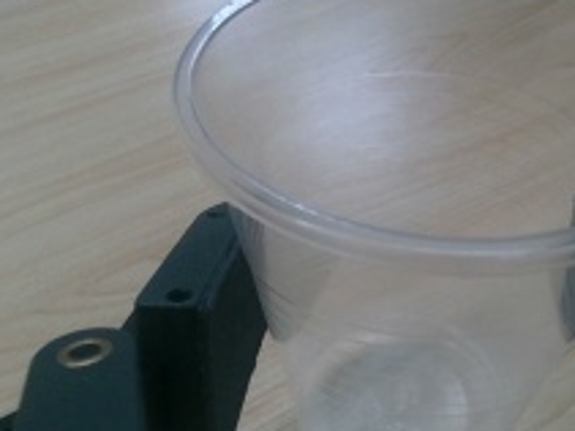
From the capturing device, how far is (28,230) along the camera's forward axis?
0.21 meters

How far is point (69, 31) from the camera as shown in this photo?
0.32 meters

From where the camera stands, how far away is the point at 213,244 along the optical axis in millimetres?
86

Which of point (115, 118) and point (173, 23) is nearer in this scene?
point (115, 118)

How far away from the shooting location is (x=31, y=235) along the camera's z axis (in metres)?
0.21

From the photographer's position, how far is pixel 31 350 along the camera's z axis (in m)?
0.18

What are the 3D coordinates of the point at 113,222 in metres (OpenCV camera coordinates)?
(-0.060, 0.002, 0.213)

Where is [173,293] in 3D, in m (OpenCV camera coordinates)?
(-0.014, 0.010, 0.077)

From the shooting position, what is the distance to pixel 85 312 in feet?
0.61

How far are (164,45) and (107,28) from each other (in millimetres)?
38

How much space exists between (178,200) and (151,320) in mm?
147

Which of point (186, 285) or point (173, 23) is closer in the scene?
point (186, 285)

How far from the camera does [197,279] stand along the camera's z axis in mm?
78

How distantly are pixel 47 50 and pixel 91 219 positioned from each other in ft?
0.43

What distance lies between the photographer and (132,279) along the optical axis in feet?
0.64

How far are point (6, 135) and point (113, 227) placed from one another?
0.08 metres

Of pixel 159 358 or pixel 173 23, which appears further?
pixel 173 23
